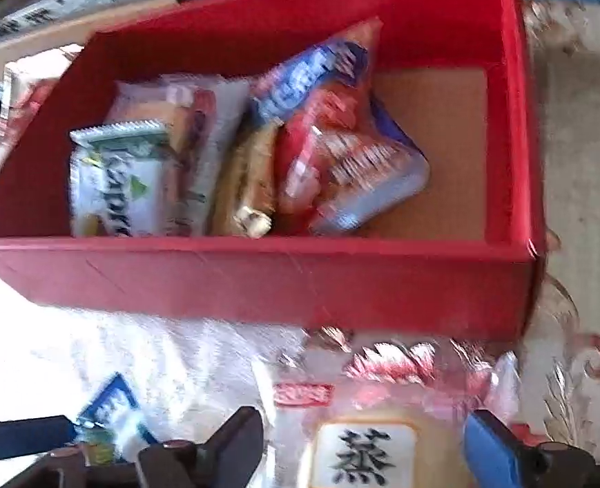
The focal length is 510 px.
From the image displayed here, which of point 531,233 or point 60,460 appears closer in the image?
point 60,460

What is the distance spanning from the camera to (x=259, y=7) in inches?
11.42

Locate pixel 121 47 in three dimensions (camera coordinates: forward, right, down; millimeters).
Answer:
(335, -130, -141)

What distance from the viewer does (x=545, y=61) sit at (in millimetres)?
273

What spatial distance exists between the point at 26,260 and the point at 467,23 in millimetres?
265

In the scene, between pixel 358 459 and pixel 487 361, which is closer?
pixel 358 459

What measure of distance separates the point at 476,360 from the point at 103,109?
0.293 metres

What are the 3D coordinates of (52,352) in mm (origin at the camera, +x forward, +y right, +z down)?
(267, -144, 58)

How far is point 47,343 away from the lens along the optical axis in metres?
0.272

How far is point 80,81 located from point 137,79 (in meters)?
0.049

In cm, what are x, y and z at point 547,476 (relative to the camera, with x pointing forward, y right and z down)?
(7.4, 4.2, 3.9)

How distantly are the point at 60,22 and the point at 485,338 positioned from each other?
1.507 ft

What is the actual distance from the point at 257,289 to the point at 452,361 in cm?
8.4

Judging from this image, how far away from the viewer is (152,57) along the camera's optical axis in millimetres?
338

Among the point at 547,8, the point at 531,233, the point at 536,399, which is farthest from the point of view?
the point at 547,8

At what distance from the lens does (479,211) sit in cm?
23.0

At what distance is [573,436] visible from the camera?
0.546 ft

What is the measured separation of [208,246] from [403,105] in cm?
15.9

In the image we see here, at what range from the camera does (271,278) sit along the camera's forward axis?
18.9 cm

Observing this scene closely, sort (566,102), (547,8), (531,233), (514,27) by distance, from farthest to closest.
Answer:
1. (547,8)
2. (566,102)
3. (514,27)
4. (531,233)

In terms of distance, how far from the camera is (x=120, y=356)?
0.826 feet

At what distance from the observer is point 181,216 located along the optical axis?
0.260 metres

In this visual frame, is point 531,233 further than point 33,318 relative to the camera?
No
